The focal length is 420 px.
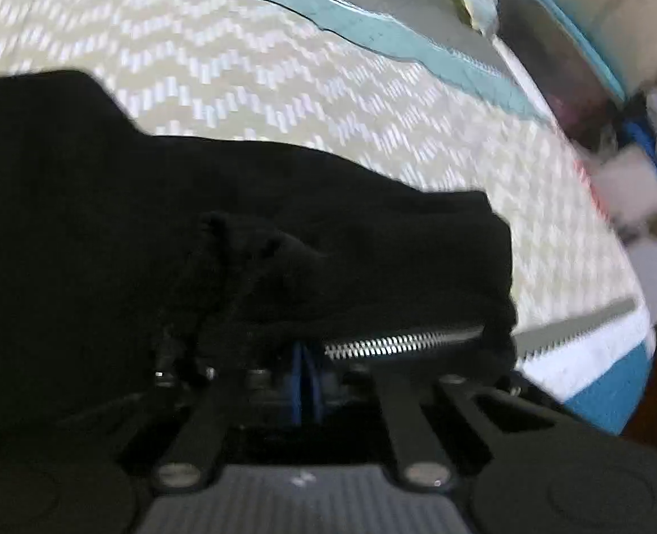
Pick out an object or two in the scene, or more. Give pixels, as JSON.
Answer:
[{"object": "drawstring", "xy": [225, 269]}, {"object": "silver zipper", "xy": [400, 343]}]

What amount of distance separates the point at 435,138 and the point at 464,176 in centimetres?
3.8

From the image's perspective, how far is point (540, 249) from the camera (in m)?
0.340

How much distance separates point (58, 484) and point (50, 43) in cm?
22.6

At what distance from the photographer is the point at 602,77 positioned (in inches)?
23.36

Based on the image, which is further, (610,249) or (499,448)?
(610,249)

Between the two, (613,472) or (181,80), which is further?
(181,80)

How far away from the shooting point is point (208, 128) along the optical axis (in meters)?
0.199

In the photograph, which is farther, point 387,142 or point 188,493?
point 387,142

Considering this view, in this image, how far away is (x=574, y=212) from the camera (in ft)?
1.463

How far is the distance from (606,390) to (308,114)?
0.335 meters

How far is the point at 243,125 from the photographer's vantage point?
0.210 metres

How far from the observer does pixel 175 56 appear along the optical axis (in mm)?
212

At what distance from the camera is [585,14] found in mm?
594

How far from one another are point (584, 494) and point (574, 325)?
1.038 ft

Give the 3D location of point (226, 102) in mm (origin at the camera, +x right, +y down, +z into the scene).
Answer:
(-55, -90, 213)

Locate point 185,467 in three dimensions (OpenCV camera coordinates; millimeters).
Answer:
(-22, 33, 60)

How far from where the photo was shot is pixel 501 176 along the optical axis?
361mm
